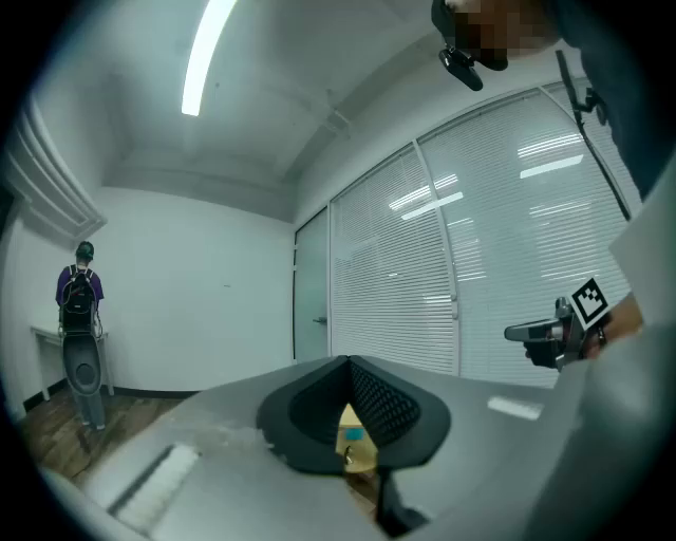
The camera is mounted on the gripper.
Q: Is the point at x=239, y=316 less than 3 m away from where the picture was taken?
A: Yes
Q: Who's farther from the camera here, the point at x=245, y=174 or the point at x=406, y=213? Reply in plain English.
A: I'd go with the point at x=245, y=174.
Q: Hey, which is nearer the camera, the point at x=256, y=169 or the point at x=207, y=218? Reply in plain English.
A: The point at x=207, y=218 is nearer.
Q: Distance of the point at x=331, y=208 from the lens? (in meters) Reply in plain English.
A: 1.73 m.
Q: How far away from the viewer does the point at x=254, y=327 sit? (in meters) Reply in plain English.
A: I'd say 1.87 m.
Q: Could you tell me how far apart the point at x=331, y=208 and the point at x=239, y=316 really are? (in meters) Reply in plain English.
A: Best guess: 1.74 m.
